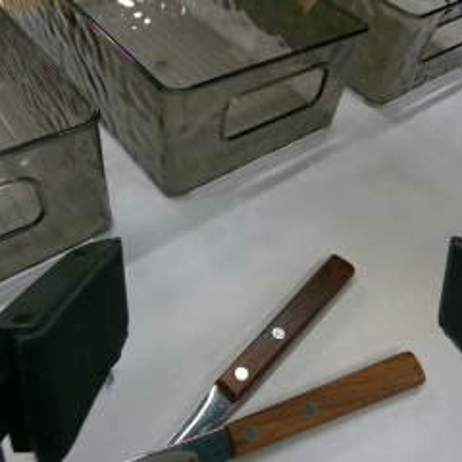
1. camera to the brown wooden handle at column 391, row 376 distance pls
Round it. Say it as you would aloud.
Nineteen centimetres.
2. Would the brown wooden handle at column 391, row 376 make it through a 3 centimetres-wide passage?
Yes.
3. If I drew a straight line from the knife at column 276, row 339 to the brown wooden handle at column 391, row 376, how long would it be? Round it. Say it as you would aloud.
Six centimetres.
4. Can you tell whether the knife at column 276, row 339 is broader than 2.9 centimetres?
No.
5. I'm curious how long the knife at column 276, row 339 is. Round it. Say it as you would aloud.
Twelve centimetres.
